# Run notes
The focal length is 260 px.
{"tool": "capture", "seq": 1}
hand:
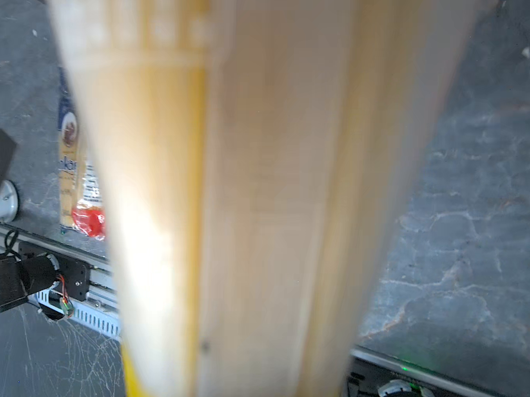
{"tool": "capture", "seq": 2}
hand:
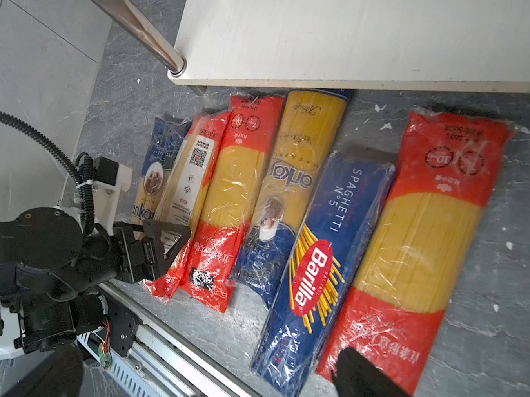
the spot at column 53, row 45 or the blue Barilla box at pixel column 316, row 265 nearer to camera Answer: the blue Barilla box at pixel column 316, row 265
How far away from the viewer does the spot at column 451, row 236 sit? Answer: 29.2 centimeters
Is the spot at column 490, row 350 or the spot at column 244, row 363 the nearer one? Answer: the spot at column 490, row 350
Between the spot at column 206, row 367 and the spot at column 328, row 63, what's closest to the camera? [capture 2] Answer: the spot at column 328, row 63
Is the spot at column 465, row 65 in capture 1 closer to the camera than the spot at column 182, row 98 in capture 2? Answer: yes
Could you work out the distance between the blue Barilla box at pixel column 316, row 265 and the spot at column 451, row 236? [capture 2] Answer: 12.3 centimeters
